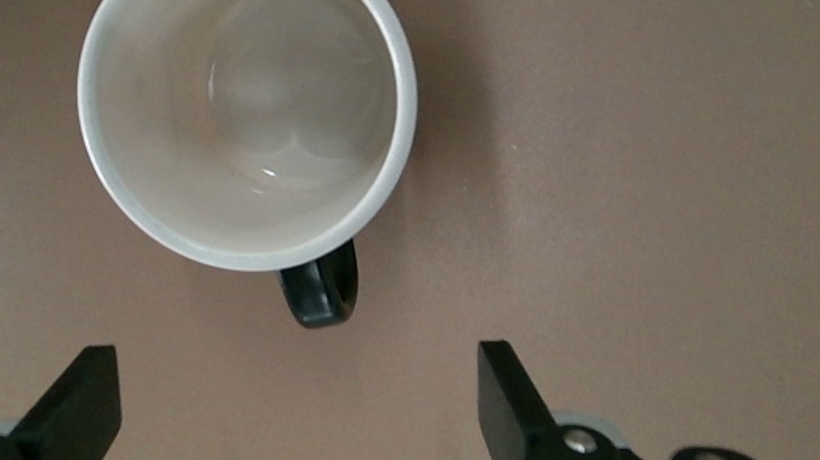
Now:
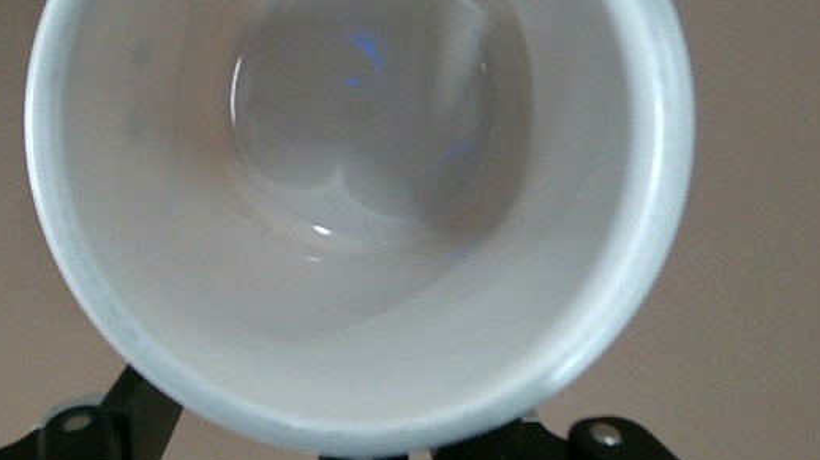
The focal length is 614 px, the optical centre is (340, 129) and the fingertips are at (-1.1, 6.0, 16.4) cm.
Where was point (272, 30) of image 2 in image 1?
[229, 51]
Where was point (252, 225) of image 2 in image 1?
[243, 182]
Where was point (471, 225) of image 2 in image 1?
[387, 151]
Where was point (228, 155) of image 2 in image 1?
[218, 140]
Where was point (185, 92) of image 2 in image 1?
[176, 101]
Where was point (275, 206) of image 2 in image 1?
[257, 167]
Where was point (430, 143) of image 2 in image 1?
[350, 103]
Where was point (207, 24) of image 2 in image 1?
[182, 56]
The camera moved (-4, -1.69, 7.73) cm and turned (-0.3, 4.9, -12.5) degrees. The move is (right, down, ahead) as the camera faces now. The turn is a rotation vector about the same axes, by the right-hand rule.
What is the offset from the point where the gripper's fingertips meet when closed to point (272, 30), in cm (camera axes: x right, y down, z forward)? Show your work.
Match in image 1: (229, 51)
Lens distortion: small
Without the rotation = (229, 51) rotated by (0.3, -4.9, 12.5) degrees = (195, 18)
Parallax in x = 195 − 272 = -77 px
Pixels from centre = 195 − 340 = -145 px
Depth = (focal length × move right − pixels from centre × move ahead) ÷ parallax = (614 × (-4) − (-145) × 7.73) ÷ (-77) = (-2456 − (-1120.85)) ÷ (-77) = -1335.15 ÷ (-77) = 17.3 cm
Right of the camera = (x − centre x) × depth ÷ focal length = (272 − 340) × 17.3 ÷ 614 = -1.9 cm
Down from the camera = (y − centre y) × depth ÷ focal length = (30 − 129) × 17.3 ÷ 614 = -2.8 cm
Offset = (right, down, depth) − fingertips = (-1.9, -2.8, 17.3) − (-1.1, 6.0, 16.4) = (-0.8, -8.8, 0.9) cm
Between the fingers? no
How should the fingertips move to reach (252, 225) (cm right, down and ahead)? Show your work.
Match in image 1: (243, 182)
Lens distortion: small
Without the rotation = (243, 182) rotated by (0.3, -4.9, 12.5) degrees = (180, 151)
Parallax in y = 151 − 225 = -74 px
Pixels from centre = 151 − 129 = 22 px
Depth = (focal length × move down − pixels from centre × move ahead) ÷ parallax = (614 × (-1.69) − 22 × 7.73) ÷ (-74) = (-1037.66 − 170.06) ÷ (-74) = -1207.72 ÷ (-74) = 16.3 cm
Right of the camera = (x − centre x) × depth ÷ focal length = (252 − 340) × 16.3 ÷ 614 = -2.3 cm
Down from the camera = (y − centre y) × depth ÷ focal length = (225 − 129) × 16.3 ÷ 614 = 2.5 cm
Offset = (right, down, depth) − fingertips = (-2.3, 2.5, 16.3) − (-1.1, 6.0, 16.4) = (-1.2, -3.5, -0.1) cm
Between the fingers? no
